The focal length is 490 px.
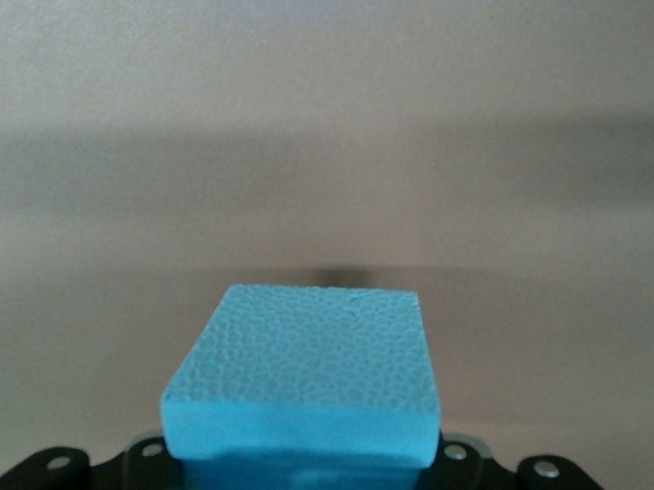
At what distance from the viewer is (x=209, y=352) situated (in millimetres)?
121

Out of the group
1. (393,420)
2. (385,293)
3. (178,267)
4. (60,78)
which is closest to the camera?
(393,420)

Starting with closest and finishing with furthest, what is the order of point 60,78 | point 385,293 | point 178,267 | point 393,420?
point 393,420 < point 385,293 < point 60,78 < point 178,267

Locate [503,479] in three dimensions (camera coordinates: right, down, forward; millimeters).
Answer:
(40, 54, 109)

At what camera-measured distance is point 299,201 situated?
181 millimetres

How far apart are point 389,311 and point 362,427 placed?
0.043m

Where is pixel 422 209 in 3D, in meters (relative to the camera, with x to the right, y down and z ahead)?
(0.035, -0.013, 0.178)

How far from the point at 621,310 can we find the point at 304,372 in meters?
0.142

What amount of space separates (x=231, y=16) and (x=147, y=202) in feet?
0.242

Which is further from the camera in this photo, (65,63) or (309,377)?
(65,63)

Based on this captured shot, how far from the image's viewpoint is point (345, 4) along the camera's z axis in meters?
0.155

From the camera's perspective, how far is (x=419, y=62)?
159mm

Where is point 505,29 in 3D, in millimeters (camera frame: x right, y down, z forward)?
(58, -70, 154)

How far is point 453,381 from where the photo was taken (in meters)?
0.204

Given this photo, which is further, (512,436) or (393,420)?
(512,436)

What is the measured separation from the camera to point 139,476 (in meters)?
0.108

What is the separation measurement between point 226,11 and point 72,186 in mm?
87

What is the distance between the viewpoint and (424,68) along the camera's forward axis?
0.160 meters

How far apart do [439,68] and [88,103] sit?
0.123m

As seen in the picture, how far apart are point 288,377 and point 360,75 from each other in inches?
4.06

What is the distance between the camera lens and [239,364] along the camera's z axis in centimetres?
11.7

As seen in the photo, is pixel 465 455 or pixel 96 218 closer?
pixel 465 455

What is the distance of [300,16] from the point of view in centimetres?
15.8
